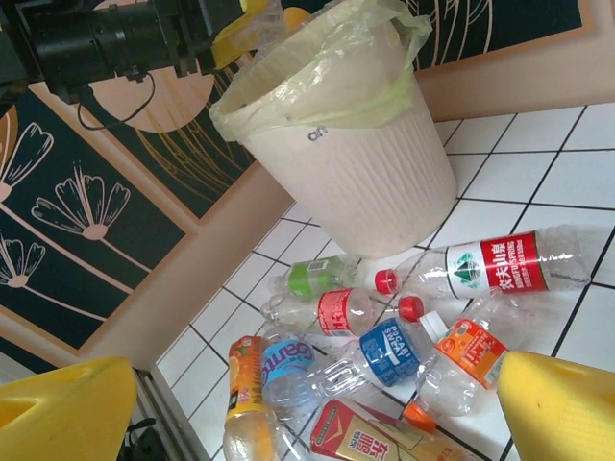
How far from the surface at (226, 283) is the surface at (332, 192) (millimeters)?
Estimated: 405 mm.
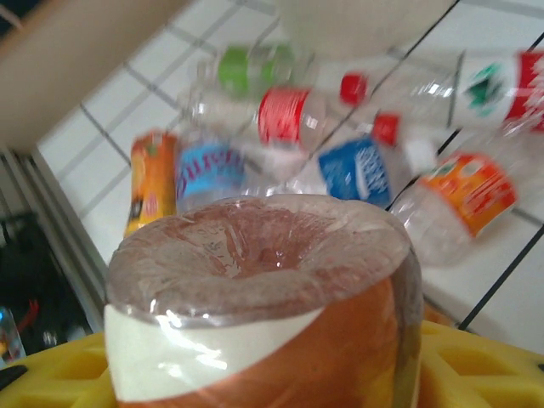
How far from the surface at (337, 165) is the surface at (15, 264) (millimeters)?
Estimated: 376 mm.
